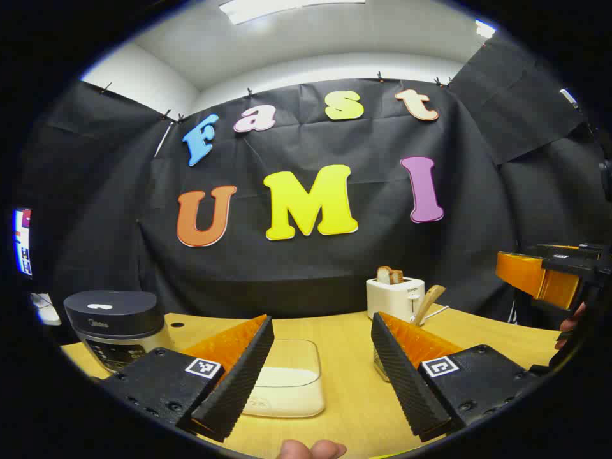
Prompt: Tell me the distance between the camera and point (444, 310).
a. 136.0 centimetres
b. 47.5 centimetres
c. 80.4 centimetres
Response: b

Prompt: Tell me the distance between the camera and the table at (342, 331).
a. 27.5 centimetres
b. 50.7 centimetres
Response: b

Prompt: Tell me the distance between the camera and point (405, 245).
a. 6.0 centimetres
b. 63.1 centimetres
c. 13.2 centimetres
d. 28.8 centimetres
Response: b

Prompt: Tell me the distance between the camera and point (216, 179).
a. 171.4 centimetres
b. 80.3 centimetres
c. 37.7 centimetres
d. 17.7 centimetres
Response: b

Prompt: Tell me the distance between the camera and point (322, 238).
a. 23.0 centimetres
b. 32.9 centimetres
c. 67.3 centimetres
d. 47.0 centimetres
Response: c

